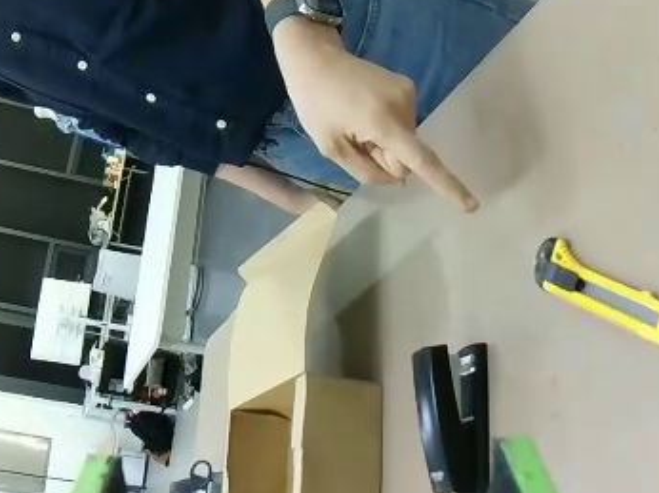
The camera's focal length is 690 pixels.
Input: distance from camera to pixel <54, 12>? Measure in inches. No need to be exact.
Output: Maybe 28 in.
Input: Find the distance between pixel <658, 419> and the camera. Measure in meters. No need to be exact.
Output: It's 0.36 m away.
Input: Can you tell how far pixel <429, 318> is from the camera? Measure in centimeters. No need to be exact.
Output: 62 cm from the camera.
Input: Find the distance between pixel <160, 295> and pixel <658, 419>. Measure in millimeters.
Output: Just about 1832 mm.
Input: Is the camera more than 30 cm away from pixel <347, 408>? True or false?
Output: true
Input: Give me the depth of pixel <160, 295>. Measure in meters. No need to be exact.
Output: Roughly 2.05 m from the viewpoint.
